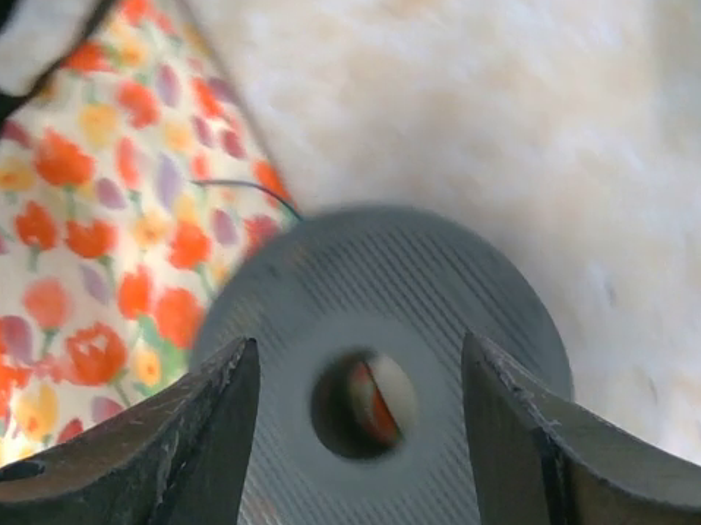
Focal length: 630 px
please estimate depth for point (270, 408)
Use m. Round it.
~0.32 meters.
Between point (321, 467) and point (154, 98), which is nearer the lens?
Point (321, 467).
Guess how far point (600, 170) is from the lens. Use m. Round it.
~0.35 meters.
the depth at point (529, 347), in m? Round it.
~0.28 meters.
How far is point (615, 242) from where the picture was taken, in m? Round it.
~0.34 meters.
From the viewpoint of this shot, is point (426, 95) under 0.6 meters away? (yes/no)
Yes.
